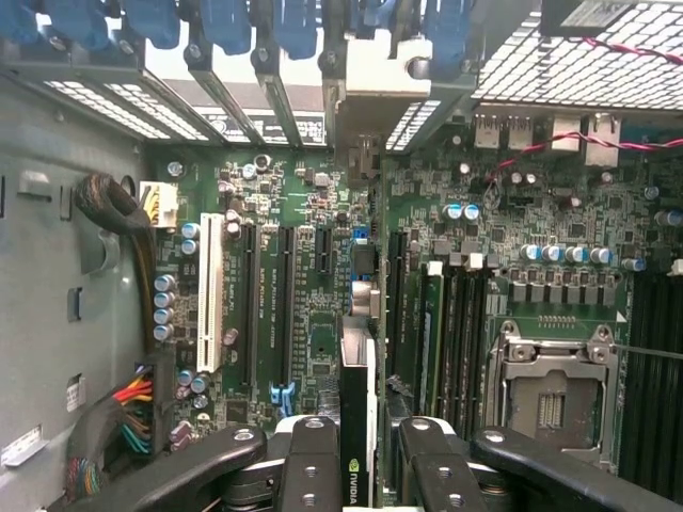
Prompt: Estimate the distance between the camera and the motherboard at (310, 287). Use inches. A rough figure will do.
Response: Somewhere near 9 inches.

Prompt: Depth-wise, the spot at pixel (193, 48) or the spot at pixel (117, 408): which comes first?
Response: Going with the spot at pixel (193, 48).

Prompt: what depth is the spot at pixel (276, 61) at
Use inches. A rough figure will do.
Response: It's 5 inches away.

